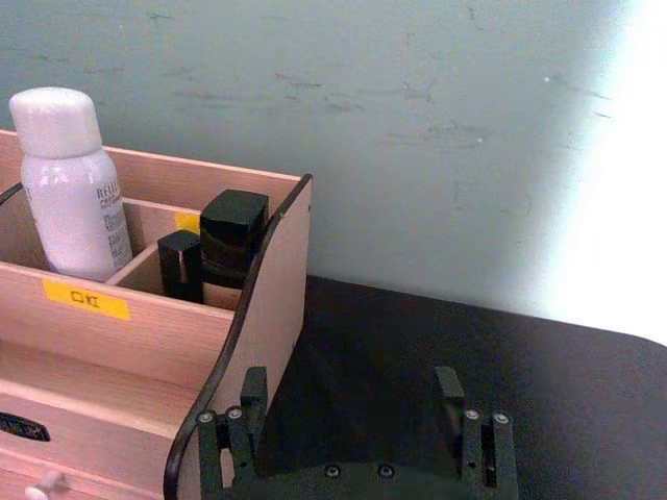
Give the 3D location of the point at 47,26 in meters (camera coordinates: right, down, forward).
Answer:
(-0.252, -0.199, 0.361)

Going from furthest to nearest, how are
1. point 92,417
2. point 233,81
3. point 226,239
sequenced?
point 233,81 > point 226,239 > point 92,417

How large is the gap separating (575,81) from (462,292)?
207 millimetres

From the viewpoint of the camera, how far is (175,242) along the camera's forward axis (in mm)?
224

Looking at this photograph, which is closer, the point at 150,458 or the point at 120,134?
the point at 150,458

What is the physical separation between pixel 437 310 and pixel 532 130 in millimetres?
175

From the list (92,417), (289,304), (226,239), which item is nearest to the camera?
(92,417)

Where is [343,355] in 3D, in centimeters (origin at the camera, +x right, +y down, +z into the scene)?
(1.0, 8.4, 32.7)

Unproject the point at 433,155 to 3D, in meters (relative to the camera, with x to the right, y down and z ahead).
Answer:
(0.088, -0.081, 0.352)

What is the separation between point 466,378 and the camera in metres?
0.32

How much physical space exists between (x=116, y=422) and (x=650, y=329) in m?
0.46

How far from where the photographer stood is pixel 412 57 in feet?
1.04

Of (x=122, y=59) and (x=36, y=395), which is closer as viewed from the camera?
(x=36, y=395)

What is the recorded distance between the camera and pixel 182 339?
0.702ft

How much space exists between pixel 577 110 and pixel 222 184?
0.28 m

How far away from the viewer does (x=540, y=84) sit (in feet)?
1.02

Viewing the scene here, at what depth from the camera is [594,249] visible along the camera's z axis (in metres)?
0.36

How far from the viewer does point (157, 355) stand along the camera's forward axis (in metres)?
0.23

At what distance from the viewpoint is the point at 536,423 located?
0.29m

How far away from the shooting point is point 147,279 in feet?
0.82

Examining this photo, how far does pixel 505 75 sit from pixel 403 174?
4.32 inches

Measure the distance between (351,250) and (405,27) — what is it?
20.3cm

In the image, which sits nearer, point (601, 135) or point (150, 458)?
point (150, 458)
